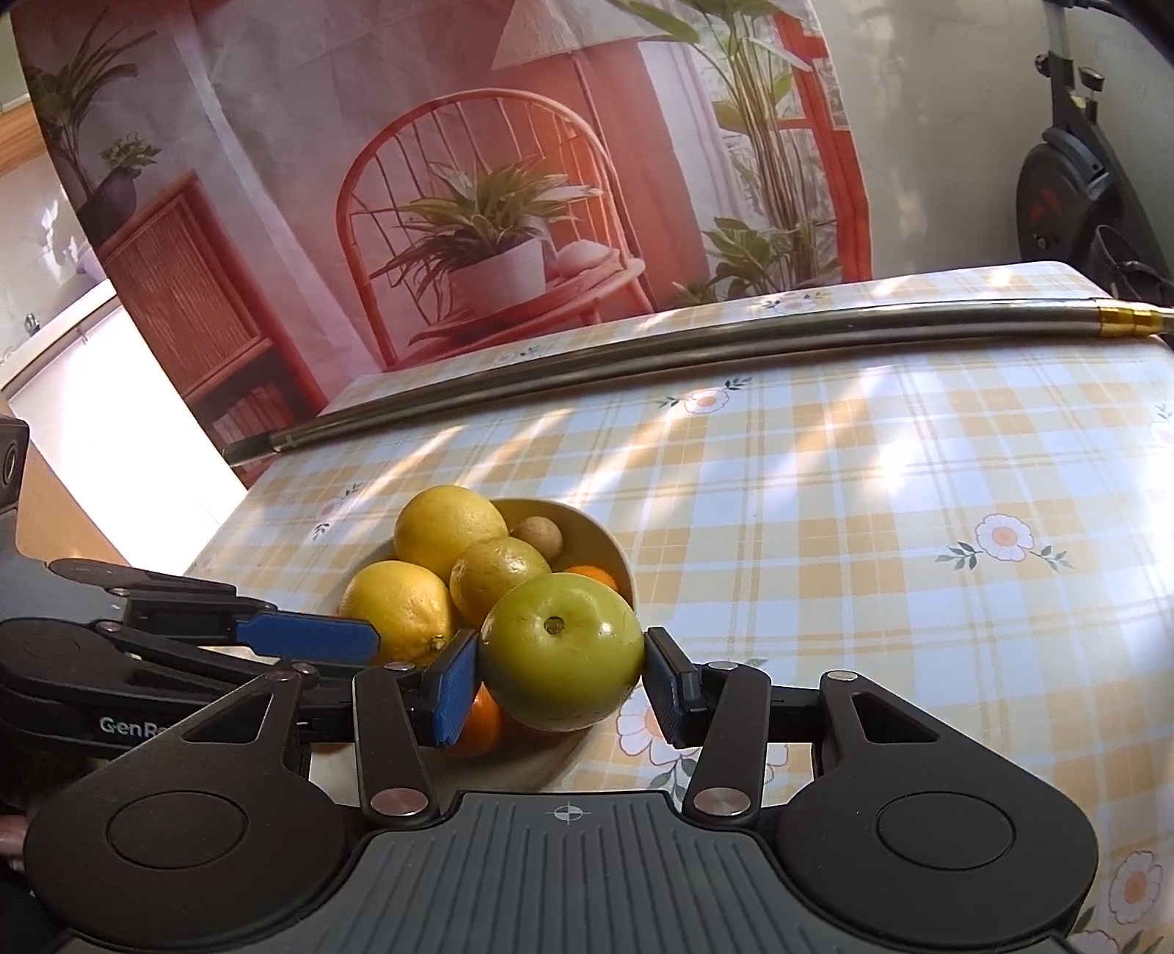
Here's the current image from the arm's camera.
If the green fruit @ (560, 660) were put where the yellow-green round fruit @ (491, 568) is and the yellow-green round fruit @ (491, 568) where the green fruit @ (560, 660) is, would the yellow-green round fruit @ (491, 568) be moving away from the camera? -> no
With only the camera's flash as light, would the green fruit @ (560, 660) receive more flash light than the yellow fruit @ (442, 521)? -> yes
